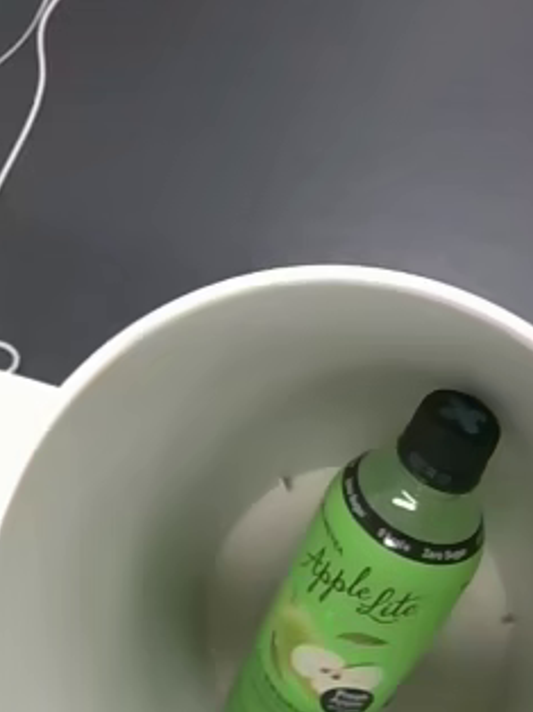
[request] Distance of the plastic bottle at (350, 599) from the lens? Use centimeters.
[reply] Estimated at 33.2 cm.
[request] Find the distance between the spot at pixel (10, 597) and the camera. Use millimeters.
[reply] 276 mm from the camera.
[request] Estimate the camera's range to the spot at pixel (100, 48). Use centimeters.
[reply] Close to 143.3 cm.
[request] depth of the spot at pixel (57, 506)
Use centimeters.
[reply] It's about 29.5 cm away.
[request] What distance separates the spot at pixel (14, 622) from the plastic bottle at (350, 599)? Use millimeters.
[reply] roughly 121 mm
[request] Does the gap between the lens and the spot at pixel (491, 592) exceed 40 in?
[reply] no
